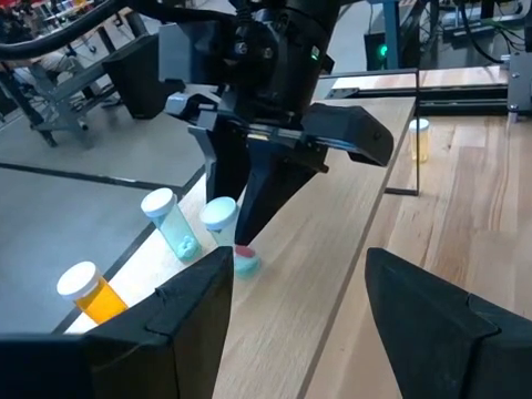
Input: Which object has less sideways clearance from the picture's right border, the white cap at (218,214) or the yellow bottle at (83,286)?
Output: the white cap
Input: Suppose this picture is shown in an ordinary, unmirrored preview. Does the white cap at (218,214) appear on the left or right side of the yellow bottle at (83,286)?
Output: right
